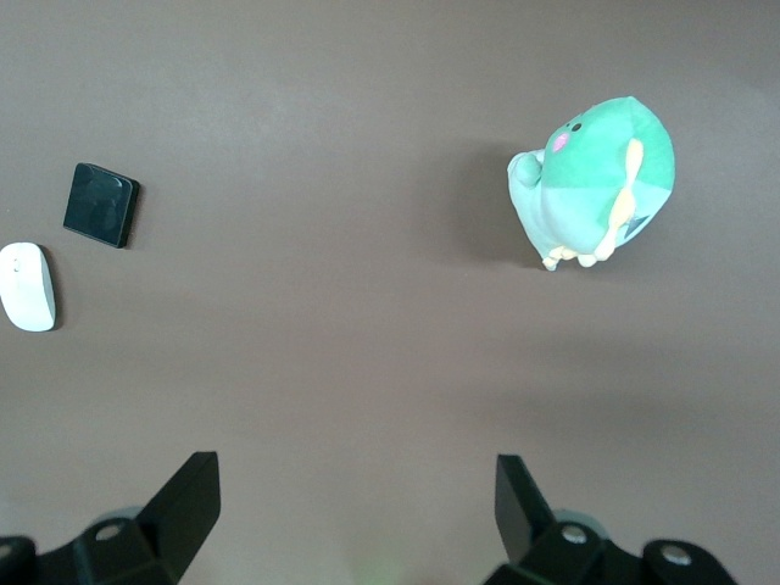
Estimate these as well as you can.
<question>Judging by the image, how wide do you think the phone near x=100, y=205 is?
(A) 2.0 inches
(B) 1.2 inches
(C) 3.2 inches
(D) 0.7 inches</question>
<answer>(C) 3.2 inches</answer>
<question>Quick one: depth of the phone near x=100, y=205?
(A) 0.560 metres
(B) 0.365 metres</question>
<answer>(A) 0.560 metres</answer>
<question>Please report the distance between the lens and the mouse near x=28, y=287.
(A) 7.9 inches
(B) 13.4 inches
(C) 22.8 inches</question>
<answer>(C) 22.8 inches</answer>
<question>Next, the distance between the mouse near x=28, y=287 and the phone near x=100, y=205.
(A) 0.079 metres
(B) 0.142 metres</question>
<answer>(B) 0.142 metres</answer>
